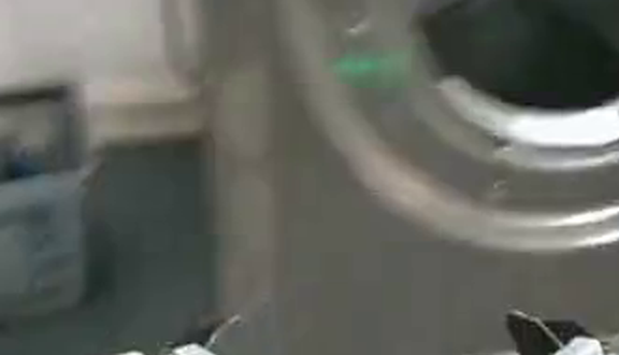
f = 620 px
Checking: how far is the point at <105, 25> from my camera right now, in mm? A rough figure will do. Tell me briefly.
1113 millimeters, roughly.
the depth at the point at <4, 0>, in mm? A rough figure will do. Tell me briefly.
About 1062 millimeters from the camera.
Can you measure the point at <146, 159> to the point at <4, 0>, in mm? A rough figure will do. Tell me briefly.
The distance is about 362 millimeters.
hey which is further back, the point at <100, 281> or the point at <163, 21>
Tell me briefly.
the point at <163, 21>
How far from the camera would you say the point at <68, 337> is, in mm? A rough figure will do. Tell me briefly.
839 millimeters or so.
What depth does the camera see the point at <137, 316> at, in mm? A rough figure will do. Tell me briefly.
870 millimeters, roughly.
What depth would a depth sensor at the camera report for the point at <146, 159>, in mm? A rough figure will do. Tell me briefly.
I'd say 1218 millimeters.
